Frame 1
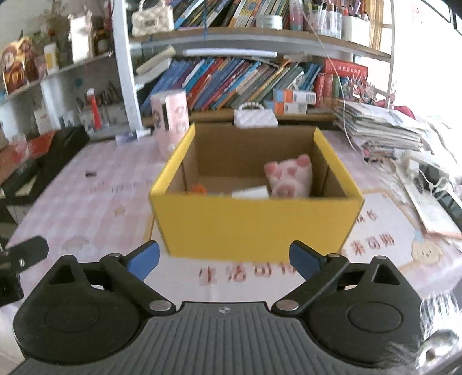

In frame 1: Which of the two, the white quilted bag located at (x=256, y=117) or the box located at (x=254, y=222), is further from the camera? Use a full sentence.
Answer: Of the two, the white quilted bag located at (x=256, y=117) and the box located at (x=254, y=222), the farther is the white quilted bag.
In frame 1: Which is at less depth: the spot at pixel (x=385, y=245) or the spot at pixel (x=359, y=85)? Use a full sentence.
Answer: Of the spot at pixel (x=385, y=245) and the spot at pixel (x=359, y=85), the one in front from the camera's view is the spot at pixel (x=385, y=245).
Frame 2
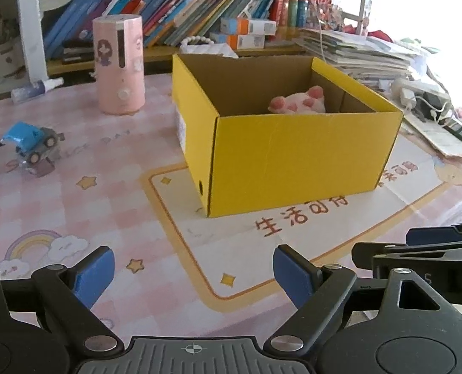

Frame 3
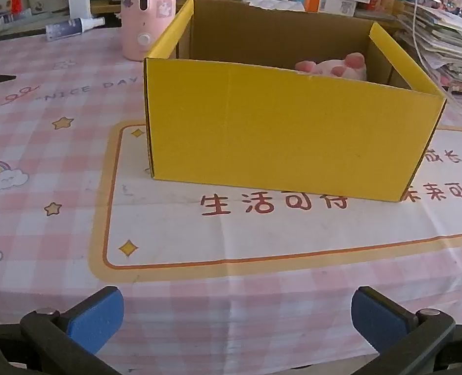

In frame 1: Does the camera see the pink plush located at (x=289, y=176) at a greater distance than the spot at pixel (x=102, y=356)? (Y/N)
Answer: Y
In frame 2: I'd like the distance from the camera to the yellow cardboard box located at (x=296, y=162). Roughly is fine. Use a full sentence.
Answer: The range from the camera to the yellow cardboard box located at (x=296, y=162) is 13 inches.
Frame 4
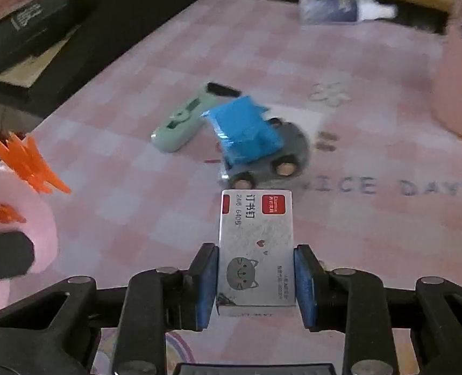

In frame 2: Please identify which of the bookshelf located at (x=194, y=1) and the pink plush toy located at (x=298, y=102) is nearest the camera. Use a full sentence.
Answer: Between the pink plush toy located at (x=298, y=102) and the bookshelf located at (x=194, y=1), the nearer to the camera turns out to be the pink plush toy.
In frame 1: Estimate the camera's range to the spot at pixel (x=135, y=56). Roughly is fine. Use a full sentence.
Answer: The spot at pixel (x=135, y=56) appears at a camera distance of 25 inches.
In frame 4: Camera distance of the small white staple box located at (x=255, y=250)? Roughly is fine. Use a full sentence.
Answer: The distance from the camera to the small white staple box located at (x=255, y=250) is 5 inches.
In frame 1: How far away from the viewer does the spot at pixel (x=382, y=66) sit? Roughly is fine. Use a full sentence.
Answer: Looking through the camera, the spot at pixel (x=382, y=66) is about 28 inches away.
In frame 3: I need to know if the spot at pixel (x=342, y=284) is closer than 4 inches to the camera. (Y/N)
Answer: N
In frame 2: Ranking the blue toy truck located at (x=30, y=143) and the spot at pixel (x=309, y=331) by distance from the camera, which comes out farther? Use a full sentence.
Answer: Between the blue toy truck located at (x=30, y=143) and the spot at pixel (x=309, y=331), the more distant from the lens is the blue toy truck located at (x=30, y=143).
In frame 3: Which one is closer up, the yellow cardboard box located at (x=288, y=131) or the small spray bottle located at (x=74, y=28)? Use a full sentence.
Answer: Checking the yellow cardboard box located at (x=288, y=131) against the small spray bottle located at (x=74, y=28), the one with less depth is the yellow cardboard box.
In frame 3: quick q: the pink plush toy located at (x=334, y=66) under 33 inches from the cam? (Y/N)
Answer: Y
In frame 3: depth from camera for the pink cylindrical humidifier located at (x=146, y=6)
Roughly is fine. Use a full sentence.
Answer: The pink cylindrical humidifier located at (x=146, y=6) sits 19 inches from the camera.
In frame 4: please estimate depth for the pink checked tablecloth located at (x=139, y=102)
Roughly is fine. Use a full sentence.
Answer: The estimated depth of the pink checked tablecloth located at (x=139, y=102) from the camera is 15 inches.
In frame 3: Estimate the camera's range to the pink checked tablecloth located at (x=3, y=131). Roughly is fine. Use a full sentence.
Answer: The photo places the pink checked tablecloth located at (x=3, y=131) at a depth of 15 inches.
